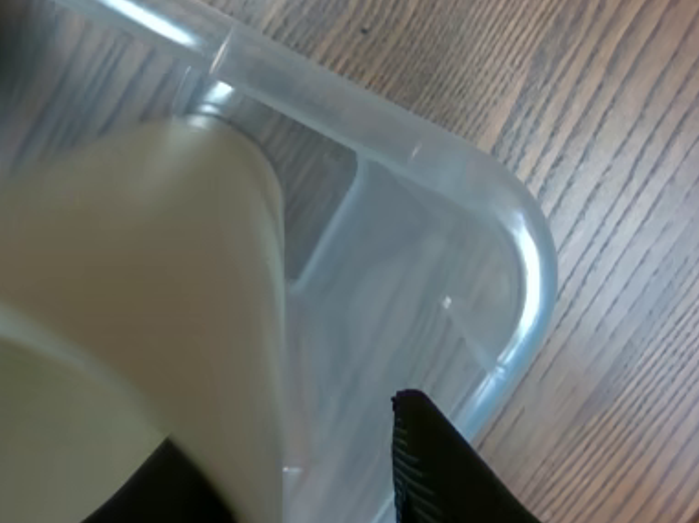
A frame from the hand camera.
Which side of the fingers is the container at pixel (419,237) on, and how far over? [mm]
40 mm right
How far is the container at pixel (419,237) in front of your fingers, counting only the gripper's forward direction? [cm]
~14.2 cm
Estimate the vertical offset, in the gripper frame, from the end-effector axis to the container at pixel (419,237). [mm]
49 mm down
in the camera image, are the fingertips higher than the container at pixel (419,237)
no
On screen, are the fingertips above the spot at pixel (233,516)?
yes
